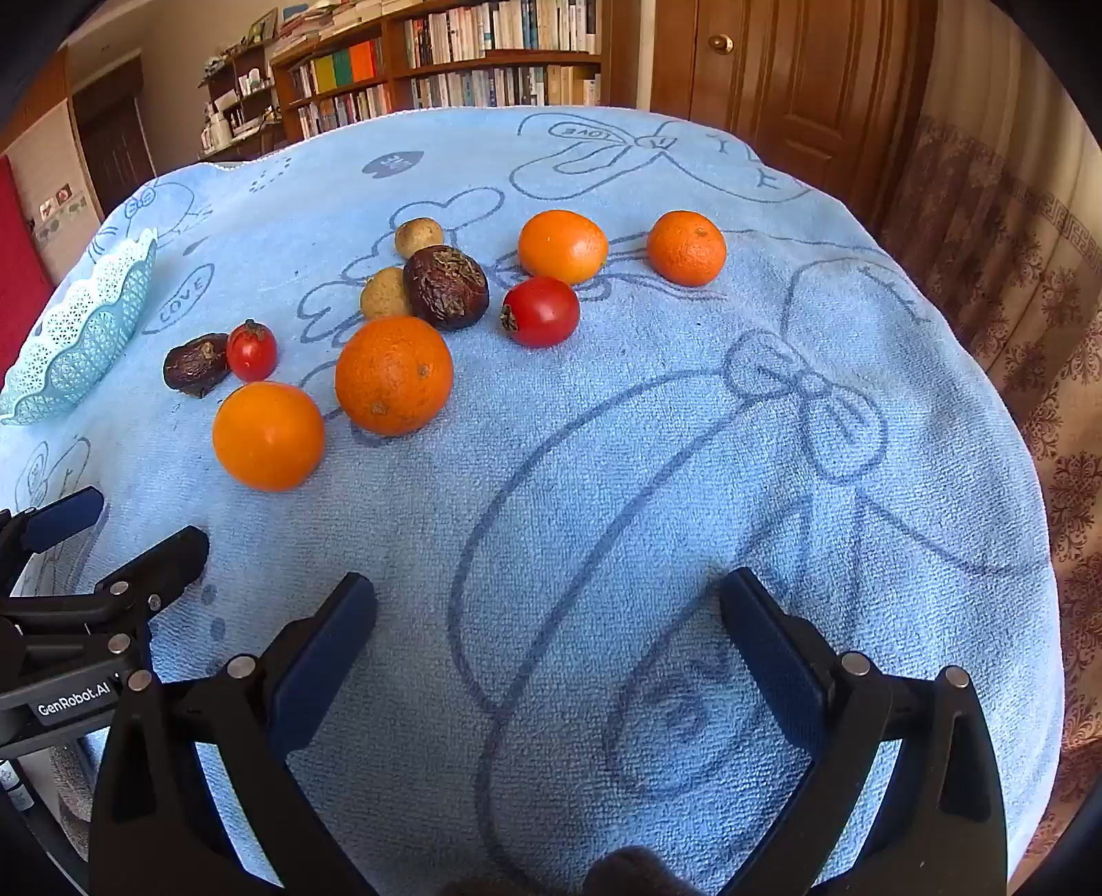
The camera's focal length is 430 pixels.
toward the red tomato at pixel (541, 312), the camera-relative depth direction for the blue towel at pixel (549, 701): farther
Sliding the blue towel at pixel (549, 701) over to the red tomato at pixel (541, 312) would move it in the image in this vertical direction: up.
